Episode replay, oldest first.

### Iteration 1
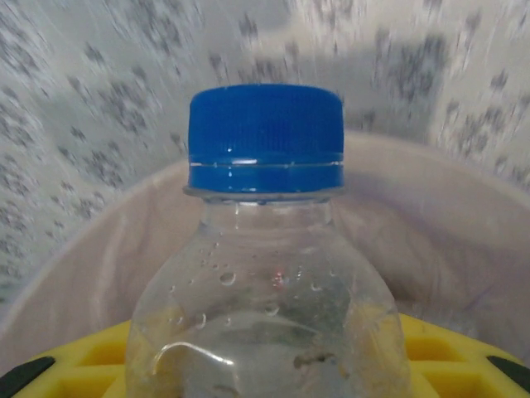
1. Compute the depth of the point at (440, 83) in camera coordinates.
23.7 cm.

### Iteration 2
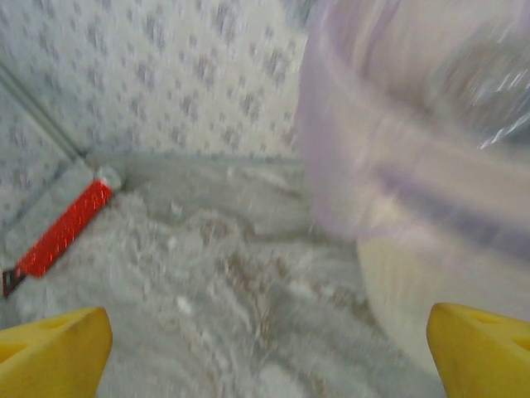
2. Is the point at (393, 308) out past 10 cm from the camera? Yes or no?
Yes.
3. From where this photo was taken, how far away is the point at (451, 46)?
27.9 cm.
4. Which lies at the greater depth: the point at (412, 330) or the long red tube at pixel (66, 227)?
The long red tube at pixel (66, 227).

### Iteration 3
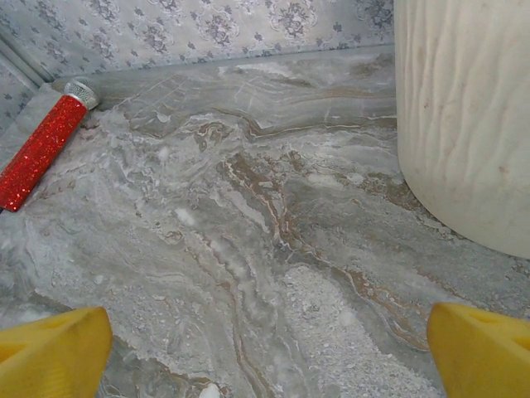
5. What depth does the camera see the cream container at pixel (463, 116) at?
17.0 cm.
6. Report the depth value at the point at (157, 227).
36.2 cm.
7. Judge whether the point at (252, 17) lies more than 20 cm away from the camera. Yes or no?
Yes.
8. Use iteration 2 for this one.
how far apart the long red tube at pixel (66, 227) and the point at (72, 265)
6.4 cm.
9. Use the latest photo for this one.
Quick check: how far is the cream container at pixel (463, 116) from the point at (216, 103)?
33.7 cm.
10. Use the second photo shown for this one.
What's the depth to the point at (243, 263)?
44.3 cm.
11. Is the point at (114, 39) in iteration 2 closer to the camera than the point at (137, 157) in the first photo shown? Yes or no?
No.
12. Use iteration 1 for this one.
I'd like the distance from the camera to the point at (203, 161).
8.5 cm.
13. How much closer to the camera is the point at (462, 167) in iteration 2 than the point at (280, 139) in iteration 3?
27.4 cm.
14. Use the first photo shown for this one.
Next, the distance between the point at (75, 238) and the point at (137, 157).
15.1 cm.
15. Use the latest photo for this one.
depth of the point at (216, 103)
44.6 cm.
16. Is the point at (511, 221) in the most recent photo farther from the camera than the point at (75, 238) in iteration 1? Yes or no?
Yes.
